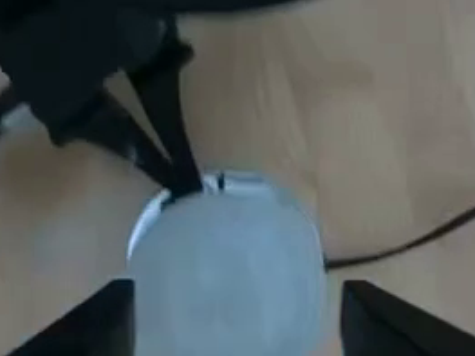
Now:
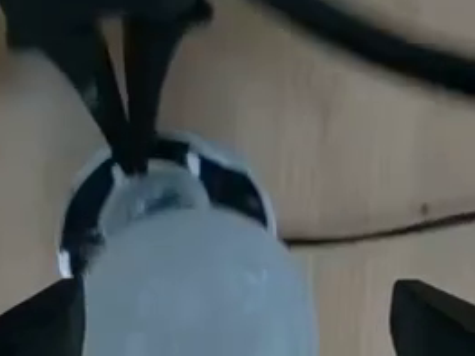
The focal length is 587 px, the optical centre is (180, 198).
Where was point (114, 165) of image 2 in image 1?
moved
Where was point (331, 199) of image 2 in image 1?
[345, 234]
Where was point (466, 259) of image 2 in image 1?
out of view
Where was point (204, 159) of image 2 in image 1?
moved
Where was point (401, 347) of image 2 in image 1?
on the gripper
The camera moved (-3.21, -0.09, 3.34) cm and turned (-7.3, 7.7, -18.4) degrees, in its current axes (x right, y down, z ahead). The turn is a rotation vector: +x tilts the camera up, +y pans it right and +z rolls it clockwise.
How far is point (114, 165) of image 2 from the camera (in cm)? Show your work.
Same point in image 1: it moved, so can't triangulate
Estimated depth ≈ 26.0 cm
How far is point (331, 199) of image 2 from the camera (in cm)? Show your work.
Same point in image 1: (345, 234)
Lens distortion: small
With the camera's turn undone = (345, 234) rotated by (7.3, -7.7, 18.4) degrees = (256, 197)
Disparity in x = 256 - 331 = -75 px
Pixels from centre = 256 - 180 = 76 px
Depth = (focal length * move right - pixels from centre * move ahead) / disparity = (587 * (-3.21) - 76 * 3.34) / (-75) = (-1884.27 - 253.84) / (-75) = -2138.11 / (-75) = 28.5 cm
